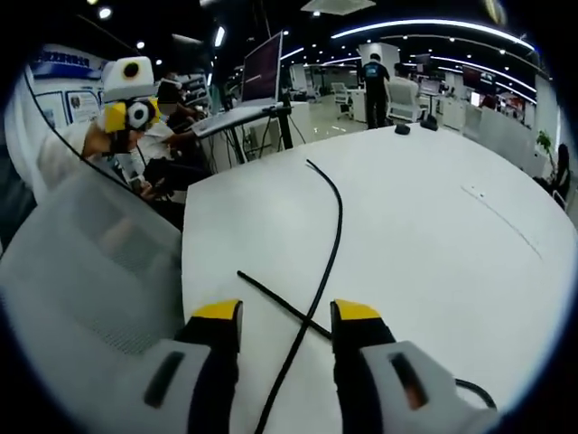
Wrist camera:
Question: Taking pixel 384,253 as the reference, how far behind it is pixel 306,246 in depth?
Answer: Approx. 0.038m.

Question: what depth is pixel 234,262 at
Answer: Approx. 0.265m.

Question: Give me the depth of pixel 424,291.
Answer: Approx. 0.171m.

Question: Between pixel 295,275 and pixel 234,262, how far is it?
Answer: Approx. 0.095m.

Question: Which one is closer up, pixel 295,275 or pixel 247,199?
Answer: Pixel 295,275.

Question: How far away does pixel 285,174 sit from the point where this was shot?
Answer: Approx. 0.452m.

